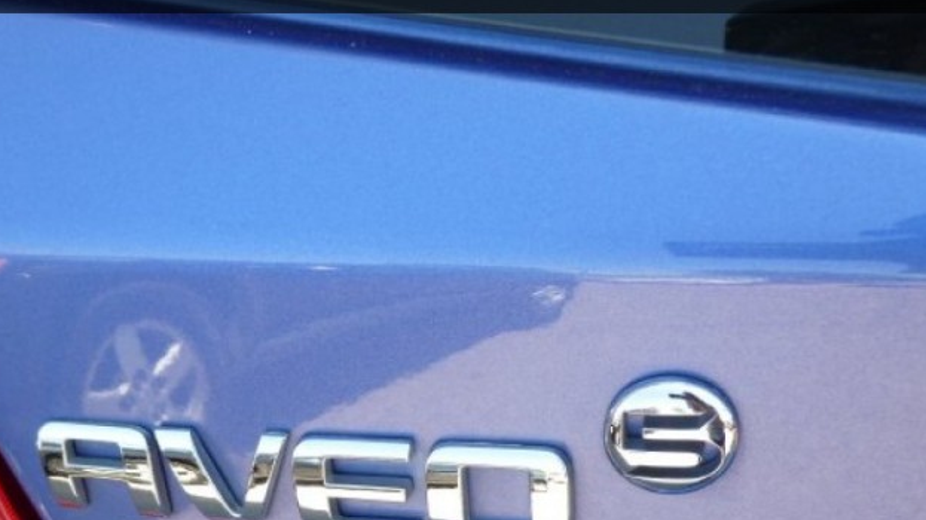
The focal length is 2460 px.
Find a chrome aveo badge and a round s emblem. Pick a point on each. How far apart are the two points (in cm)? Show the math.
Chrome aveo badge: at (314, 477), depth: about 77.1 cm
Round s emblem: at (672, 433), depth: about 74.1 cm
Gap in the image plane: about 10.8 cm
Depth gap = 77.1 - 74.1 = 3.0 cm
Straight-line distance = sqrt(gap in the image plane^2 + depth gap^2) = sqrt(10.8^2 + 3.0^2) = 11.2 cm
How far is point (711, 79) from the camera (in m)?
0.749
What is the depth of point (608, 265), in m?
0.736
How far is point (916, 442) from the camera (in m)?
0.733
